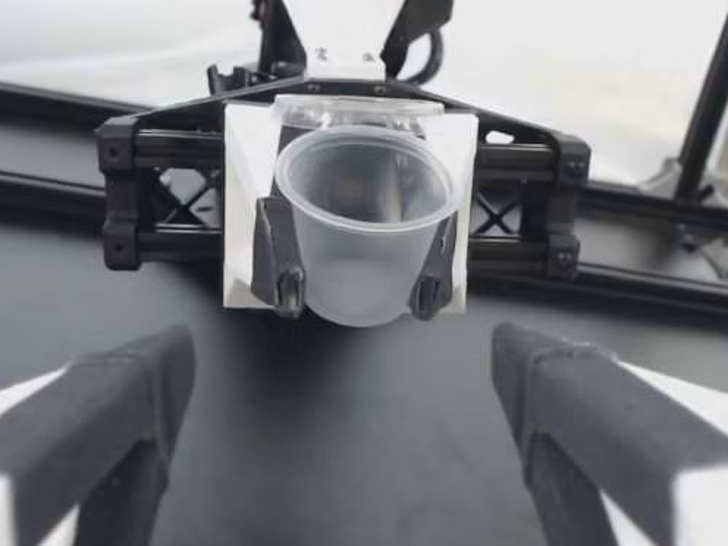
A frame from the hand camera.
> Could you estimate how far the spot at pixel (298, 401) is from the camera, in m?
0.478 m
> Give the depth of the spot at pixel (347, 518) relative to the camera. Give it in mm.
408 mm
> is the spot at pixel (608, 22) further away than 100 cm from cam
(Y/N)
N
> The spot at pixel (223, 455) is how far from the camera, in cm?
43.2 cm
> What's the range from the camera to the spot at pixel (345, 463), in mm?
440 mm
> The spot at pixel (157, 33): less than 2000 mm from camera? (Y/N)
Y
